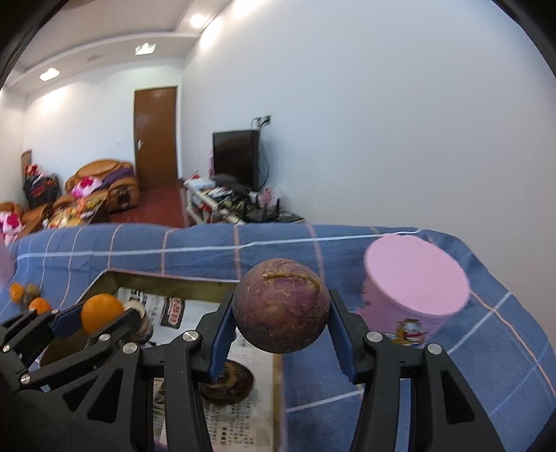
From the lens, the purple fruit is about 8.1 centimeters away.
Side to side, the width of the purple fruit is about 4.4 centimeters.
